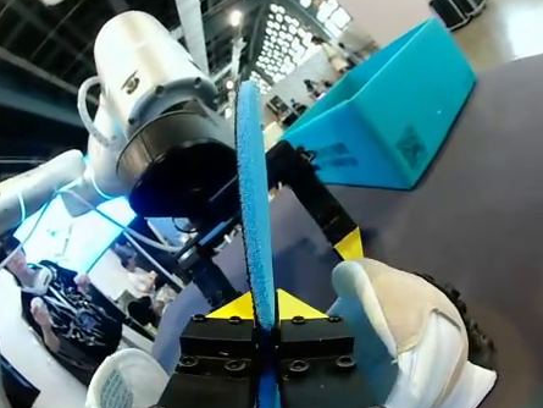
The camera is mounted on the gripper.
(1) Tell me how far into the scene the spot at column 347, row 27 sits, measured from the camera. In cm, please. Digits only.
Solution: 523.3
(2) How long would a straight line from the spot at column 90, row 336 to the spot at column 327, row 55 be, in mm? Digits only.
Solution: 7666
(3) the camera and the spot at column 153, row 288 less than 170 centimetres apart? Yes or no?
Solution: no
